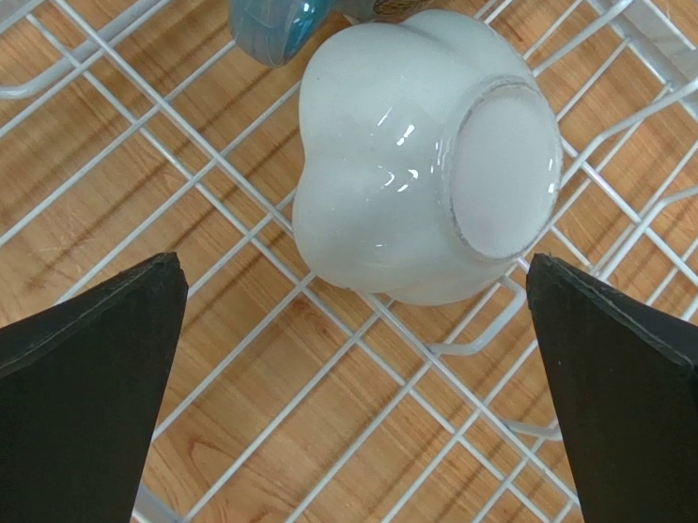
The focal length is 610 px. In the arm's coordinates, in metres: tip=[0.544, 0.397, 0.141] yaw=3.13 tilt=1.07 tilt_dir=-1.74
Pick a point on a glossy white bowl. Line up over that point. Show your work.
Glossy white bowl: at (425, 200)
Where the gripper would land: (337, 273)
Gap right in the picture ≈ 0.018 m
Gap up in the picture ≈ 0.018 m
Picture right, in the arm's axes = (cos(yaw), sin(yaw)) = (cos(3.13), sin(3.13)) = (-1.000, 0.012)
Picture up, in the arm's axes = (-sin(yaw), cos(yaw)) = (-0.012, -1.000)
Move = gap right × picture right + gap up × picture up = 0.018 × (-1.000, 0.012) + 0.018 × (-0.012, -1.000) = (-0.018, -0.018) m
Goal = tip + move = (0.544, 0.397) + (-0.018, -0.018) = (0.526, 0.379) m
Length of the move = √((-0.018)² + (-0.018)²) = 0.025 m
Lined up before the move (within 0.02 m)? 0.025 ≥ 0.02, so no
